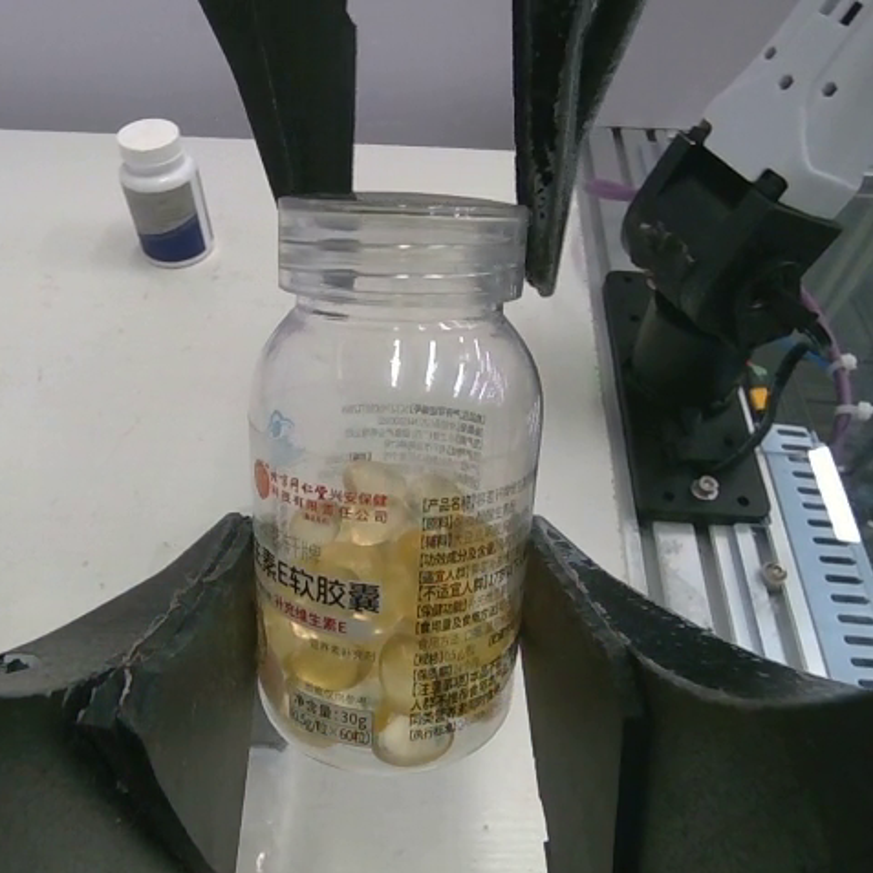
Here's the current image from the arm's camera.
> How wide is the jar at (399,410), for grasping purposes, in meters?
~0.046 meters
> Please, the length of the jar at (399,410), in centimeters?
~9.2 centimeters
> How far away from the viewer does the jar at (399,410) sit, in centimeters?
~10.6 centimeters
